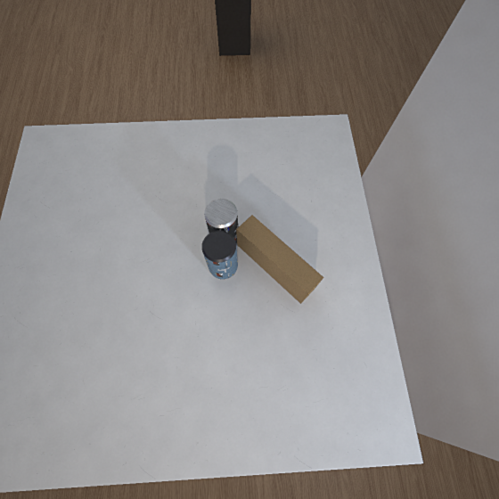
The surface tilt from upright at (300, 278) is 89°.
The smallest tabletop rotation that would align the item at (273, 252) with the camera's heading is 47°.
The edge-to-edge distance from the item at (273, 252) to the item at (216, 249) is 24 millimeters.
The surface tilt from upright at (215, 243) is 90°.
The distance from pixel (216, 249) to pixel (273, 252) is 113 millimeters.
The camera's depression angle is 69°.
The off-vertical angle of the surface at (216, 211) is 90°.
